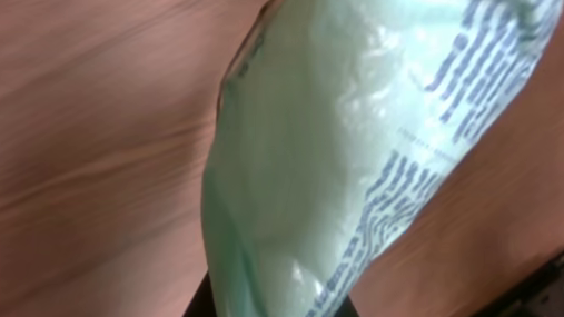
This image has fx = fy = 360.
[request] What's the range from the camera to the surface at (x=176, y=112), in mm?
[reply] 297 mm.
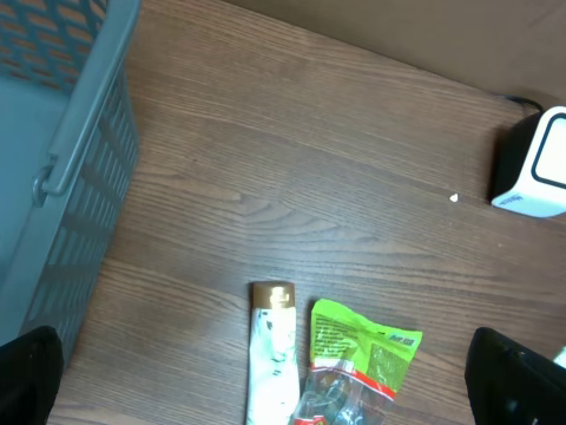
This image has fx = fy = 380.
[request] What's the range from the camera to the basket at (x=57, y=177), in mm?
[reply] 204 mm.
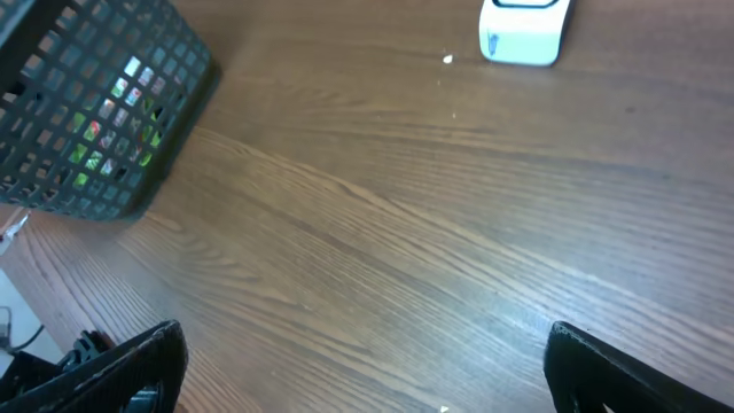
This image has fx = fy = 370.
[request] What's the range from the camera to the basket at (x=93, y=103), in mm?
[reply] 510 mm.
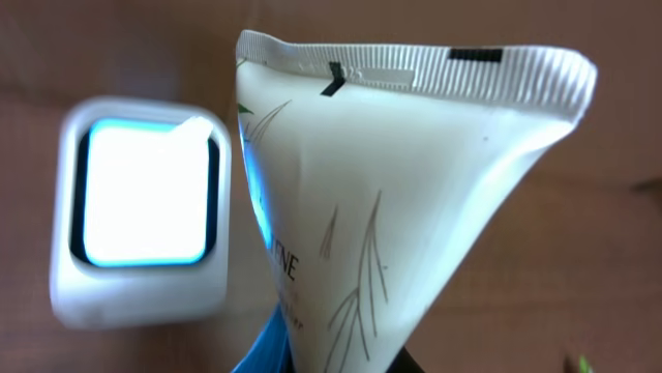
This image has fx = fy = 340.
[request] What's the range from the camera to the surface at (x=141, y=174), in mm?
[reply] 182 mm.
